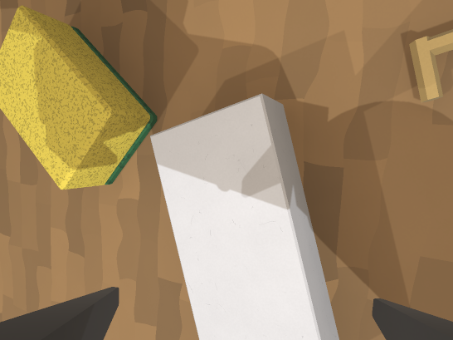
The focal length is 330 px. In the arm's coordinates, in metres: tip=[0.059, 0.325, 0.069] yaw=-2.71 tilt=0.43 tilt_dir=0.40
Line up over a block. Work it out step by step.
Block: at (249, 252)
Spot straight below the gripper: (263, 279)
Gap right in the image ≈ -0.007 m
Gap up in the image ≈ 0.011 m
Image right, in the arm's axes = (cos(yaw), sin(yaw)) = (cos(-2.71), sin(-2.71)) = (-0.908, -0.418)
Image up, in the arm's axes = (-sin(yaw), cos(yaw)) = (0.418, -0.908)
Move = gap right · image right + gap up · image up = -0.007 · (-0.908, -0.418) + 0.011 · (0.418, -0.908) = (0.011, -0.007) m
Goal = tip + move = (0.059, 0.325) + (0.011, -0.007) = (0.070, 0.318) m
Distance to move = √(0.011² + (-0.007)²) = 0.013 m
Lined up before the move (within 0.02 m)? 0.013 < 0.02, so yes
